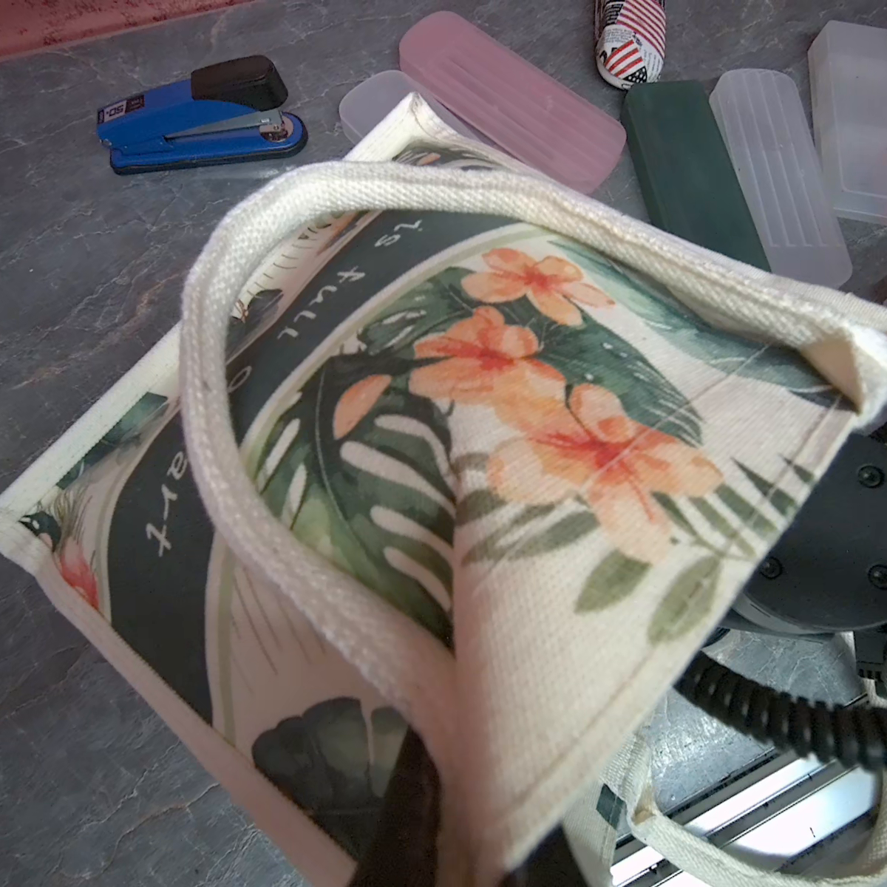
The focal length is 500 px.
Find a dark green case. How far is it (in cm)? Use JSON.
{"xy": [698, 208], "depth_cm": 40.2}
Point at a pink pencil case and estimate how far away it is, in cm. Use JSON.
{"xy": [545, 124], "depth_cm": 43.0}
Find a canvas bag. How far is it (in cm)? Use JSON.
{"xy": [619, 475], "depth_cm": 9.8}
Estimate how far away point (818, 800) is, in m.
0.303
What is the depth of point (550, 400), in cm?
11.0
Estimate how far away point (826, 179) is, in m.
0.429
